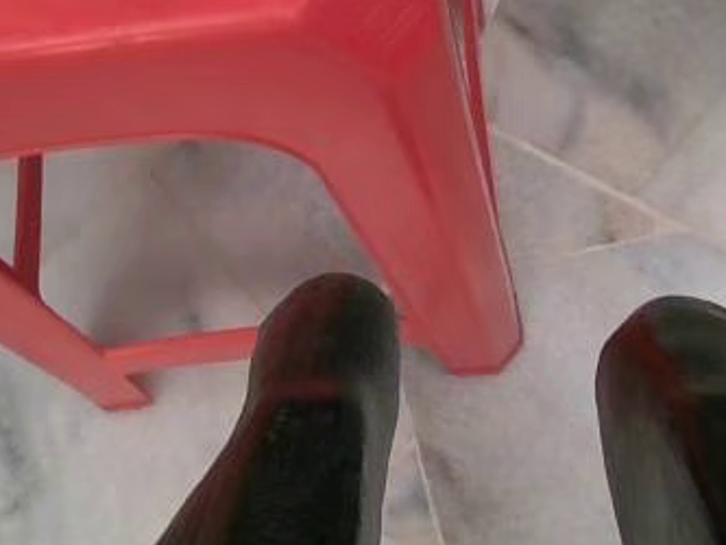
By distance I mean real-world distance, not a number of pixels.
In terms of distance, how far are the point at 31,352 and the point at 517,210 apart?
1.203 feet

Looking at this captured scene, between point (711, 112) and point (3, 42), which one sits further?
point (711, 112)

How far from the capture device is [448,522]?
0.642 m

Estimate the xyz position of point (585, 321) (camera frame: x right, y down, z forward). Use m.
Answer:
(0.170, 0.038, 0.668)

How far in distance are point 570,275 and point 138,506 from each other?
37.3 centimetres

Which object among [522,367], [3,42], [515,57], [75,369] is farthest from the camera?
[515,57]

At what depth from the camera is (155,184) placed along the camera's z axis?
2.439 ft

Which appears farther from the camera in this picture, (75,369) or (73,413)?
(73,413)

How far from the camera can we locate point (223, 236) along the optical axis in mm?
723

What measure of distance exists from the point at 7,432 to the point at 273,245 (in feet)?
0.829

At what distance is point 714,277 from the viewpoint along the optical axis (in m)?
0.662

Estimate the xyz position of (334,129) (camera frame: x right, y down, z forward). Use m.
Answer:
(-0.009, -0.048, 0.303)

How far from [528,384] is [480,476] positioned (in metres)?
0.077

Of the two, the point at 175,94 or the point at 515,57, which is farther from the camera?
the point at 515,57

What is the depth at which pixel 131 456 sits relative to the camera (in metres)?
0.689

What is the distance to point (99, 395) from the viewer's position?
2.161 feet

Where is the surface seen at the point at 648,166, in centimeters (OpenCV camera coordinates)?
(22.7, -8.4, 69.3)

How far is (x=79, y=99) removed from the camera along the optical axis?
0.904 feet

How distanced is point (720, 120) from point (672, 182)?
0.066 meters

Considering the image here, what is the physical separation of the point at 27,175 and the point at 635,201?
1.469 ft

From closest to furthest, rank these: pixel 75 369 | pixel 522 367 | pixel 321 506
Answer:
pixel 321 506 → pixel 75 369 → pixel 522 367

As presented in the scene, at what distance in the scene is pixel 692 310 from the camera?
0.305ft

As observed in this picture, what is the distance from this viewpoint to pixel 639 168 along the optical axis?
2.276ft
